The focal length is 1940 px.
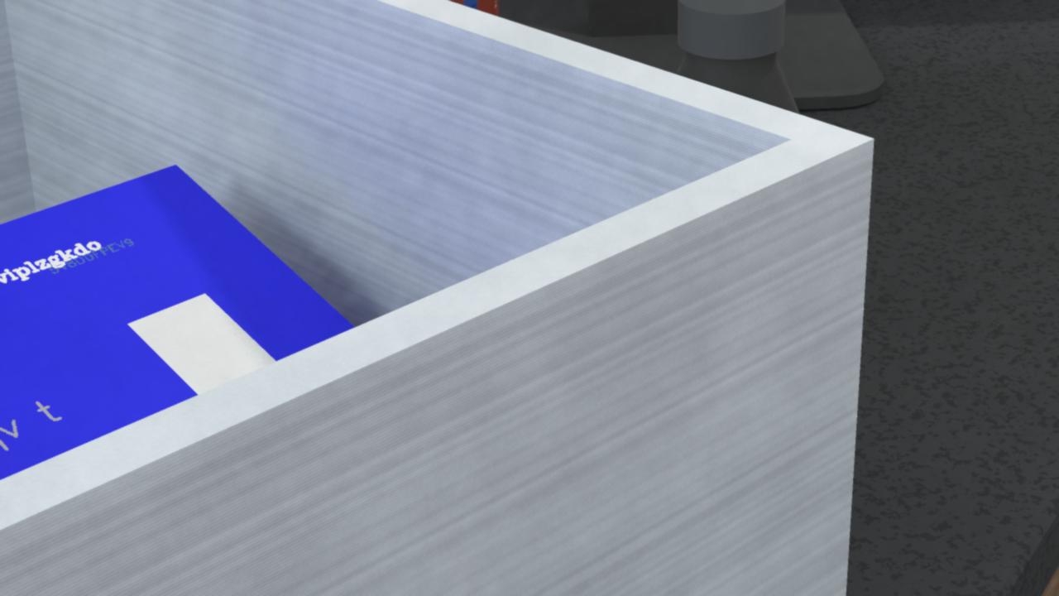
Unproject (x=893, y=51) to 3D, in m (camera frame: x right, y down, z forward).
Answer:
(0.187, -0.127, 0.999)

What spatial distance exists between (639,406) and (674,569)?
5.0cm

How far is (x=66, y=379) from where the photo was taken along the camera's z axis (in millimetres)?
525

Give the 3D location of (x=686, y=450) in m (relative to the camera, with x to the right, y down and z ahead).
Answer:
(0.035, 0.035, 0.440)

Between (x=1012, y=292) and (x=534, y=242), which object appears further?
(x=1012, y=292)

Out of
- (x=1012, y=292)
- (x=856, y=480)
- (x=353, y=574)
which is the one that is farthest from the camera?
(x=1012, y=292)

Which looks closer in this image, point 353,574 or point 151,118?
point 353,574

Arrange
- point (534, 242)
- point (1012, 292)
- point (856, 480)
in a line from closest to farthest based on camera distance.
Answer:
1. point (534, 242)
2. point (856, 480)
3. point (1012, 292)

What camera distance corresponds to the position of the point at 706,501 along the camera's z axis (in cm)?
45.1

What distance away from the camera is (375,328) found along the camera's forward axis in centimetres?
37.3

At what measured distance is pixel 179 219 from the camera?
0.586 meters

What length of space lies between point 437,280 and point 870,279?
0.250 meters

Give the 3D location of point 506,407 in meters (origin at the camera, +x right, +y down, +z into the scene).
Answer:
(-0.005, 0.022, 0.391)

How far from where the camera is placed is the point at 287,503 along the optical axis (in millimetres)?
357

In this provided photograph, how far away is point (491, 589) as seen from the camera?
407mm

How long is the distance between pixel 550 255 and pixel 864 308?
0.366 m

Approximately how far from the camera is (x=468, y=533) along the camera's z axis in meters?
0.396

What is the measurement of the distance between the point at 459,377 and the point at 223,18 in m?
0.270

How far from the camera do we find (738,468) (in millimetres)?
457

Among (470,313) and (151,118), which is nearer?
(470,313)

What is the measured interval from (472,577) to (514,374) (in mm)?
45

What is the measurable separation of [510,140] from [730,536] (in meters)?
0.131

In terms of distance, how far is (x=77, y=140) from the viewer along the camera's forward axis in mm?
713
